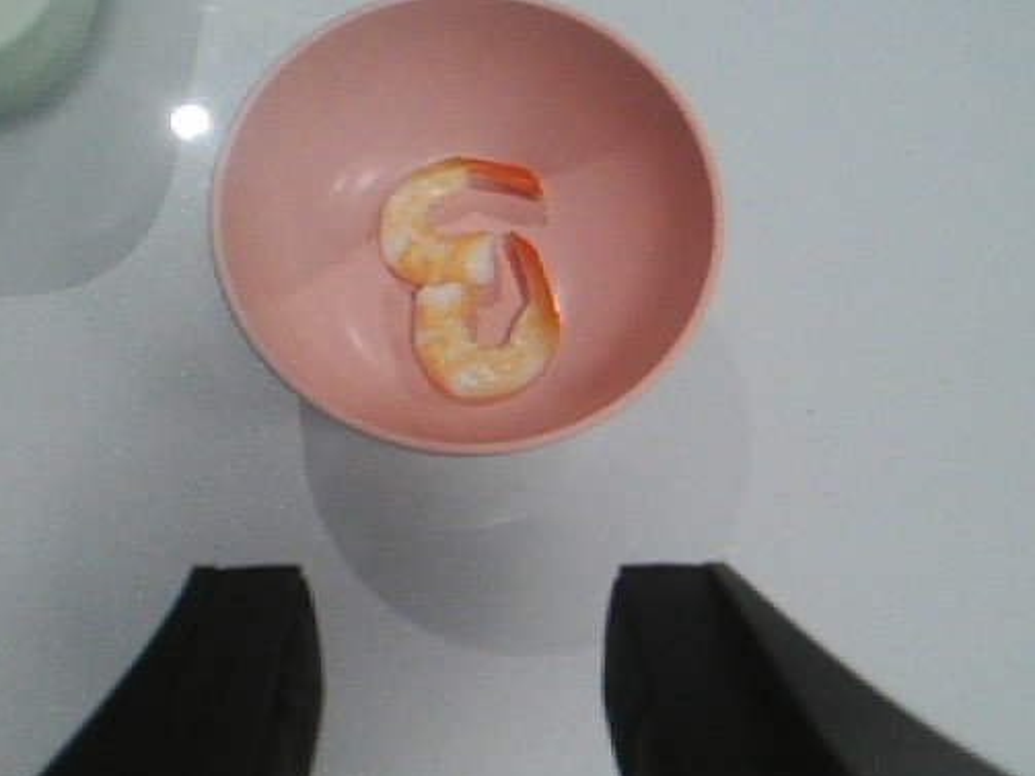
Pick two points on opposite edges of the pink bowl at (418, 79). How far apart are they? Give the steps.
Physical size: about 13.5 cm
Edge pixels: (210, 222), (719, 222)
Size in pixels = 719 - 210 = 509 px
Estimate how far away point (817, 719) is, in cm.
8.1
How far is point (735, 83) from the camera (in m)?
0.353
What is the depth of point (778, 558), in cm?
30.2
